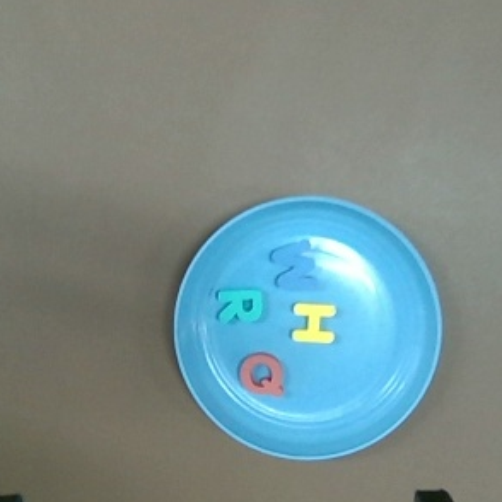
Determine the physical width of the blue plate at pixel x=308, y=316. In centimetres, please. My estimate is 20cm.
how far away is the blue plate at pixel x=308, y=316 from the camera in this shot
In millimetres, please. Looks like 503mm.
